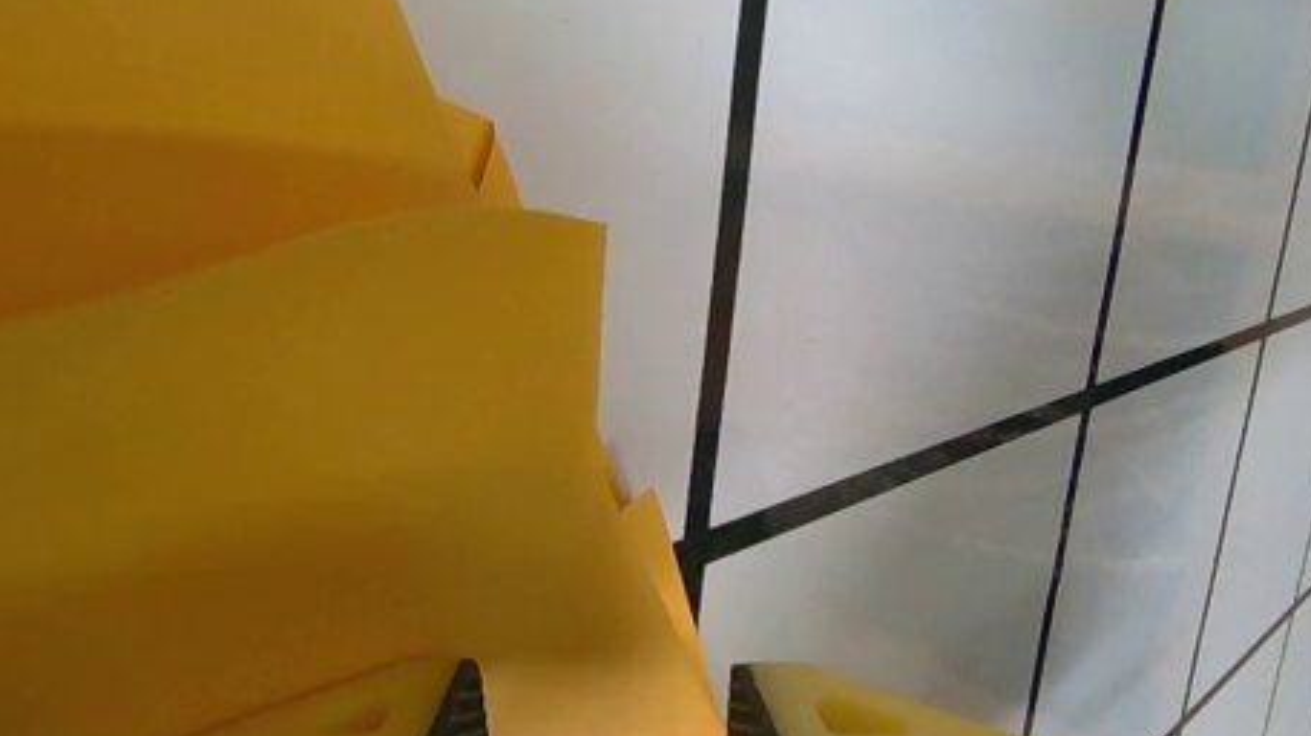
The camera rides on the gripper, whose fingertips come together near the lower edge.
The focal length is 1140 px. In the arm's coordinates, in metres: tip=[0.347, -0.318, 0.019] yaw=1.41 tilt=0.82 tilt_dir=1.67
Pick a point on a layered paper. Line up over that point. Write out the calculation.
Layered paper: at (107, 323)
Spot straight below the gripper: (556, 683)
Offset right in the picture ≈ -0.034 m
Offset up in the picture ≈ 0.039 m
Picture right, in the arm's axes = (cos(yaw), sin(yaw)) = (cos(1.41), sin(1.41)) = (0.160, 0.987)
Picture up, in the arm's axes = (-sin(yaw), cos(yaw)) = (-0.987, 0.160)
Move = offset right × picture right + offset up × picture up = -0.034 × (0.160, 0.987) + 0.039 × (-0.987, 0.160) = (-0.044, -0.027) m
Target = tip + move = (0.347, -0.318) + (-0.044, -0.027) = (0.303, -0.345) m
Length of the move = √((-0.044)² + (-0.027)²) = 0.052 m
Already lined up (within 0.02 m)? 0.052 ≥ 0.02, so no
